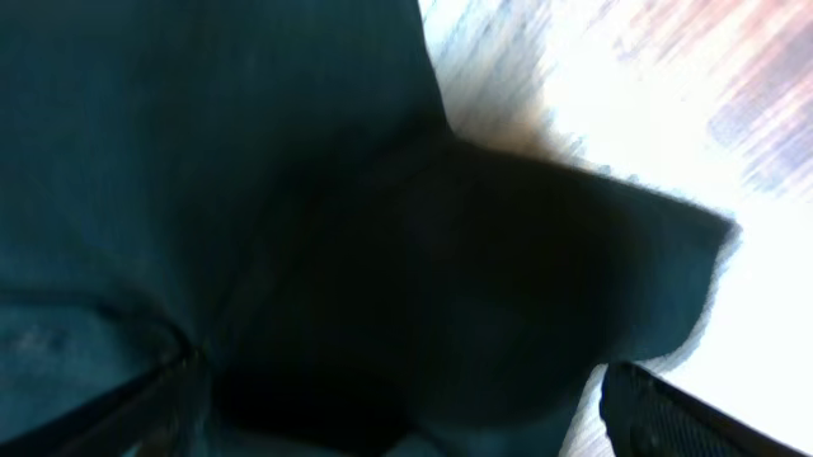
[request] Estimate the straight-line distance from the gripper tips to the black garment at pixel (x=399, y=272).
A) 1.1 inches
B) 2.1 inches
[reply] B) 2.1 inches
